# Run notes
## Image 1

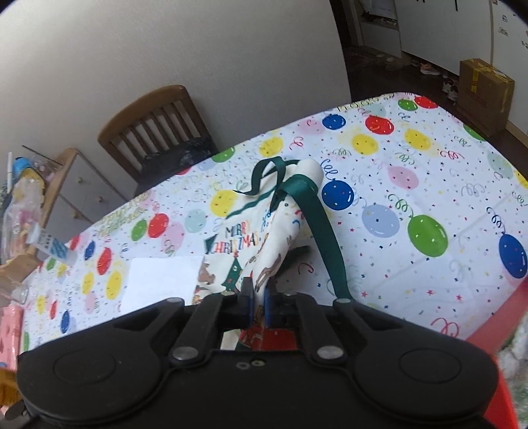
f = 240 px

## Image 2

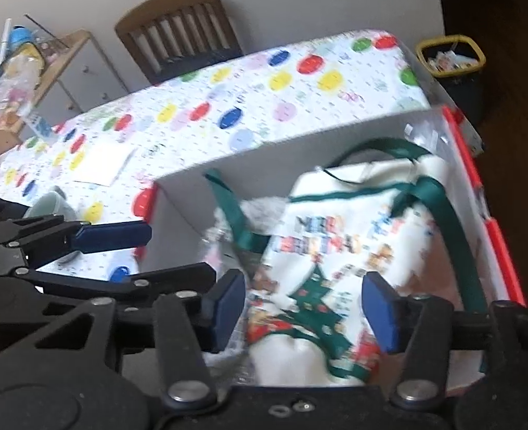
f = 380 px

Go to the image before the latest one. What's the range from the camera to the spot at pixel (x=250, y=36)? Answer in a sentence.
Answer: The depth is 0.772 metres.
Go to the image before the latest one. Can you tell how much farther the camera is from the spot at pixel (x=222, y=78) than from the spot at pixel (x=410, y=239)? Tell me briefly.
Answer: by 0.661 metres
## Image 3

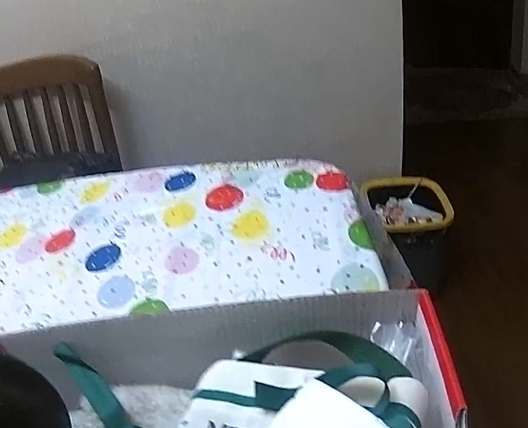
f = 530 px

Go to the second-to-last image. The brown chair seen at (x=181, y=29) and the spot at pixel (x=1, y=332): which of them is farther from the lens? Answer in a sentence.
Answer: The brown chair seen at (x=181, y=29) is the more distant one.
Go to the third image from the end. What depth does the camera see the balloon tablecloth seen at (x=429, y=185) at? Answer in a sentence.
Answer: The balloon tablecloth seen at (x=429, y=185) sits about 0.245 metres away.
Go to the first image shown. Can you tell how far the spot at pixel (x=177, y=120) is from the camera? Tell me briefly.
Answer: About 0.925 metres.
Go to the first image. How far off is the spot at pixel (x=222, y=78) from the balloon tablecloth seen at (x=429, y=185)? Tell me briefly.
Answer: Looks like 0.922 metres.
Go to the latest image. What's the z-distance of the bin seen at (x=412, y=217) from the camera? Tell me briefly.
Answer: Roughly 1.392 metres from the viewpoint.
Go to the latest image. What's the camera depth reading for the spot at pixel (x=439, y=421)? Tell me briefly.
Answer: Somewhere near 0.264 metres.
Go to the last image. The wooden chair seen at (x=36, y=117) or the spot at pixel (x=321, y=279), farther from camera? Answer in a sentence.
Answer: That would be the wooden chair seen at (x=36, y=117).
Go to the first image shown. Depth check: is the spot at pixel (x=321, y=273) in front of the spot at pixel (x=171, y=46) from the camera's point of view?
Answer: Yes.
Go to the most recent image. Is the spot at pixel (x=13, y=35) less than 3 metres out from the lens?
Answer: Yes.
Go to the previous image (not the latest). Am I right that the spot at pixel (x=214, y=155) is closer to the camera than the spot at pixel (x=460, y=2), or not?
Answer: Yes.
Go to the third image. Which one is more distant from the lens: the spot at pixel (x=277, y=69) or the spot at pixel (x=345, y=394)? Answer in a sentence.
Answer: I'd go with the spot at pixel (x=277, y=69).
